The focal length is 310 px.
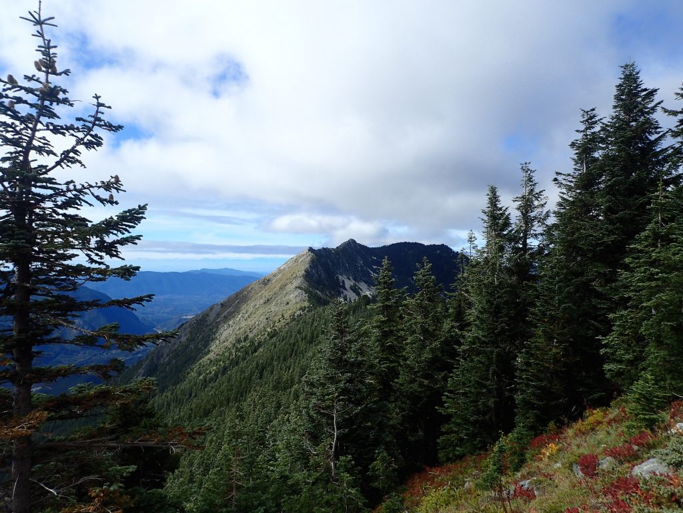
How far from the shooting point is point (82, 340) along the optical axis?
8.73 m

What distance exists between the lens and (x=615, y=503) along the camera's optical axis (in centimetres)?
792

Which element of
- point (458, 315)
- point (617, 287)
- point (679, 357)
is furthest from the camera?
point (458, 315)

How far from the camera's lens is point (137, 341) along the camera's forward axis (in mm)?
9000

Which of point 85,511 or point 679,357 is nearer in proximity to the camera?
point 85,511

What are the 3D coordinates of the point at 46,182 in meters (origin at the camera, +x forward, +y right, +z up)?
(8.39, -7.87, 1.98)

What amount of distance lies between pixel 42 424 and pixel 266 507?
15.2 meters

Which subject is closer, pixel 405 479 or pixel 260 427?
pixel 405 479

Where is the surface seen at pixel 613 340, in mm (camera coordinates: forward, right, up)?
(17094, 14807, -4549)

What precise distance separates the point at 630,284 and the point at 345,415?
1915cm

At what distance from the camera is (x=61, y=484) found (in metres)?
8.77

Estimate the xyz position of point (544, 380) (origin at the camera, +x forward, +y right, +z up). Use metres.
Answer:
(19.95, 12.88, -7.85)

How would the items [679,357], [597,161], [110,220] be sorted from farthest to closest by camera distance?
1. [597,161]
2. [679,357]
3. [110,220]

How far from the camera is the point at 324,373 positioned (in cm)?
2283

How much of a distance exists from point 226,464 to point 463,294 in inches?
983

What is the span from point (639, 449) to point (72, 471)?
18069mm

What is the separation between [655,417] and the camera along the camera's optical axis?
12.0 meters

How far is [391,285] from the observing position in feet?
96.8

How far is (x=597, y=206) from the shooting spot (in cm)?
2083

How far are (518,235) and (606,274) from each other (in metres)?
6.26

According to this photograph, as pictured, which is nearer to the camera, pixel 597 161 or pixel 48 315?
pixel 48 315

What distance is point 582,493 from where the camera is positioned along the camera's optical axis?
9352 mm

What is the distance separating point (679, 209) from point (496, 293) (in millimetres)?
11057
